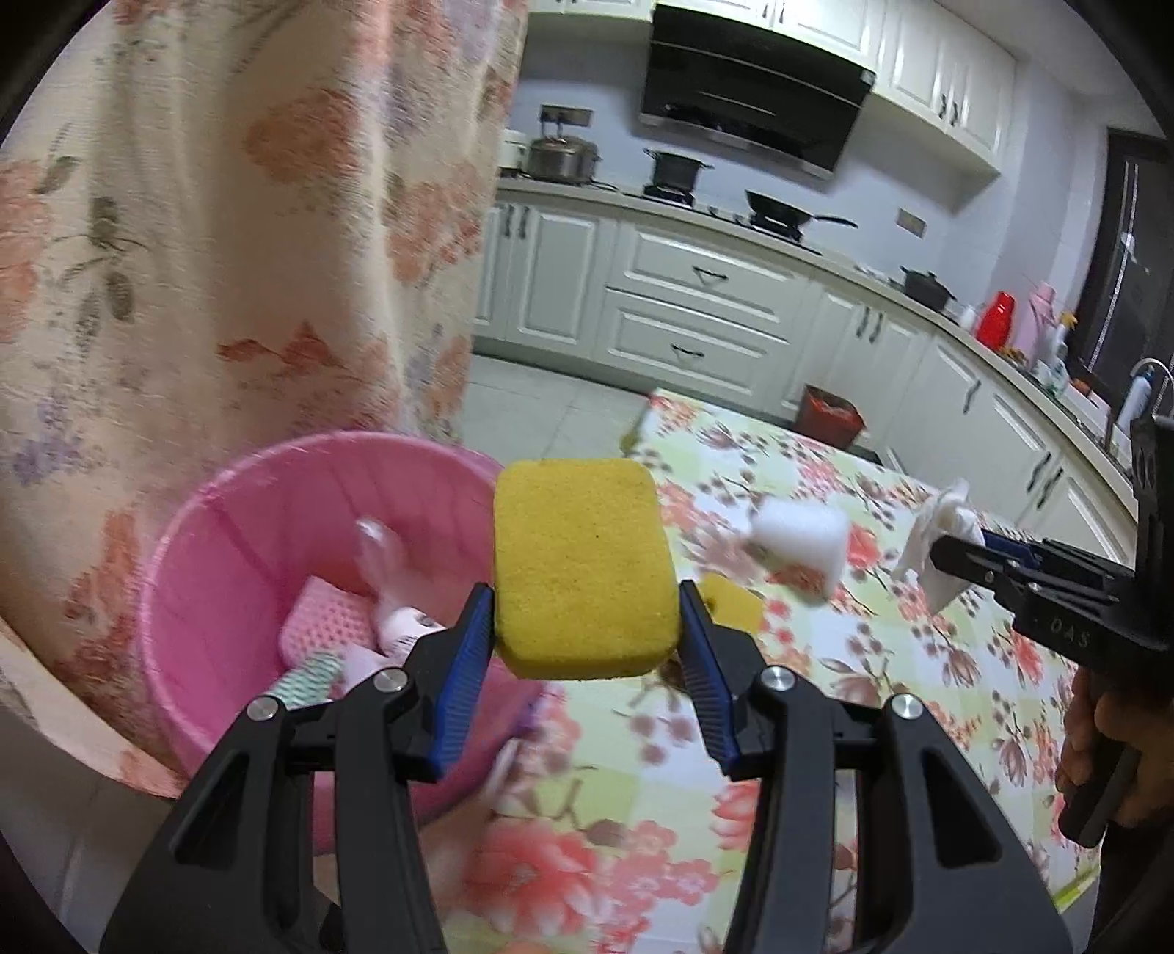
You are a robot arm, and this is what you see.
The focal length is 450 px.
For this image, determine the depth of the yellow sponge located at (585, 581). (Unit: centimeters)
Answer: 11.4 cm
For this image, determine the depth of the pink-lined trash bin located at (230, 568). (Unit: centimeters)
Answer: 23.8 cm
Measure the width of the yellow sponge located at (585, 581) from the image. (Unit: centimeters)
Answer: 4.7 cm
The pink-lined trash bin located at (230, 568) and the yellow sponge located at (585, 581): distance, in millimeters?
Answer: 277 mm
